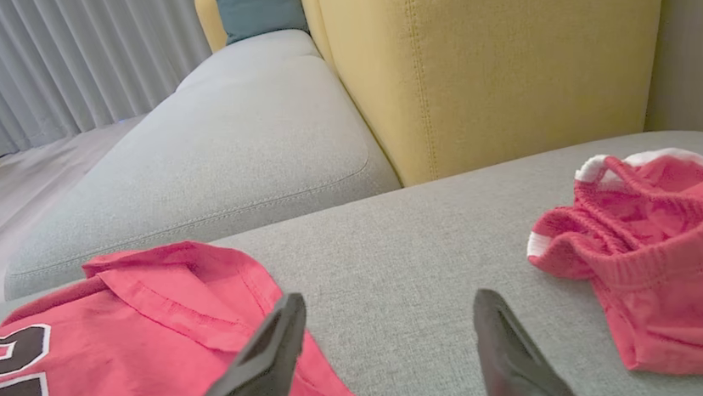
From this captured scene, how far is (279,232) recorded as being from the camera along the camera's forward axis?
368 mm

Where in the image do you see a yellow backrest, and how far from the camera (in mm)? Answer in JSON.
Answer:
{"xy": [501, 43], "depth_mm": 446}

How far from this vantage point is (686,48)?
455 millimetres

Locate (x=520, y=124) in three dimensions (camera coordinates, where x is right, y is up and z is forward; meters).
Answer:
(0.191, 0.082, 0.480)

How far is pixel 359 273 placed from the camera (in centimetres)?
26.8

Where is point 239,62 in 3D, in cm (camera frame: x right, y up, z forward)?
(-39.4, 46.9, 161.5)

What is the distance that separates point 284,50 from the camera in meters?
1.67

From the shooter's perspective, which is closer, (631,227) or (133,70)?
(631,227)

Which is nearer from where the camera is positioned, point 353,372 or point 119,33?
point 353,372

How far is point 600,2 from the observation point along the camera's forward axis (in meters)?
0.44

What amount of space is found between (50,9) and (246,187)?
3.55 m

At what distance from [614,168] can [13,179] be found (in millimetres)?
3323

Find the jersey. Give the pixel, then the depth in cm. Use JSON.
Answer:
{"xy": [93, 374], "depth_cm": 21.1}

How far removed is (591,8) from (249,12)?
7.688 feet

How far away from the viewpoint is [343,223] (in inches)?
13.80

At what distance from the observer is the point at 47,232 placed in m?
0.59

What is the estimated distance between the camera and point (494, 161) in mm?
497

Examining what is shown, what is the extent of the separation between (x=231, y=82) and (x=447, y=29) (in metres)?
0.85

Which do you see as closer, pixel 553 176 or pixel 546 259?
pixel 546 259
